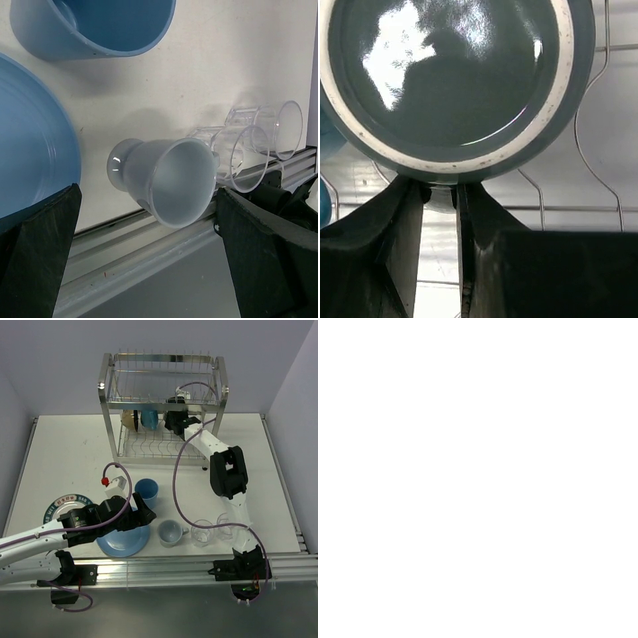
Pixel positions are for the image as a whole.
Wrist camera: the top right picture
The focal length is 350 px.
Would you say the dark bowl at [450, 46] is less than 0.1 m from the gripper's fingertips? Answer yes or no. yes
